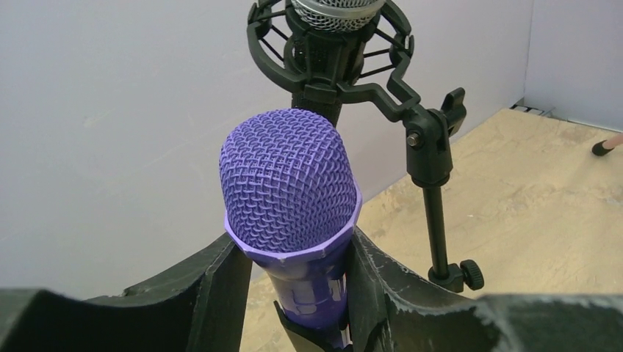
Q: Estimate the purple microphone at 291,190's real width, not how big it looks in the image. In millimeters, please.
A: 42 mm
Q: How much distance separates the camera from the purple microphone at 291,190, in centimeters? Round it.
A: 9 cm
